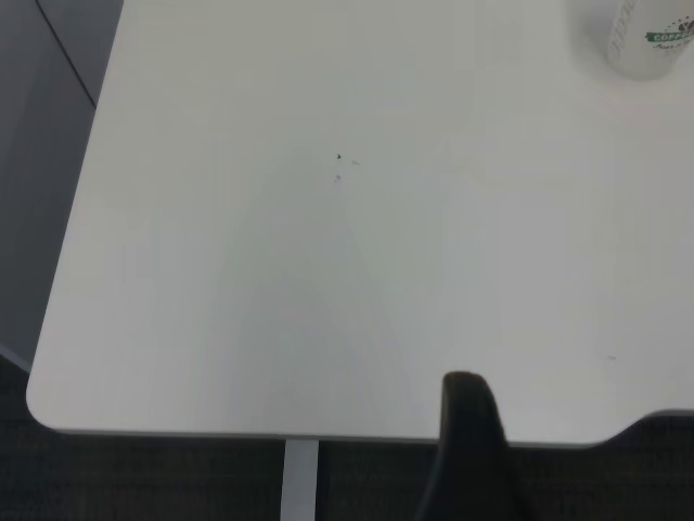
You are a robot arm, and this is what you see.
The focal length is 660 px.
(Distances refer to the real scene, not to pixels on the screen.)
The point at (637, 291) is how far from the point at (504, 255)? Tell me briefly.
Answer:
About 9.9 centimetres, straight-line.
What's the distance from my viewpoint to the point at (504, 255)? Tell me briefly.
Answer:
Approximately 51.5 centimetres.
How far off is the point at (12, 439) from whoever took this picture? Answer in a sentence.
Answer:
That's 125.7 centimetres.
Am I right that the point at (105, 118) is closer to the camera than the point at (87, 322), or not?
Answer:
No
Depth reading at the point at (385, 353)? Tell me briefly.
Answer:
Maybe 48.3 centimetres.
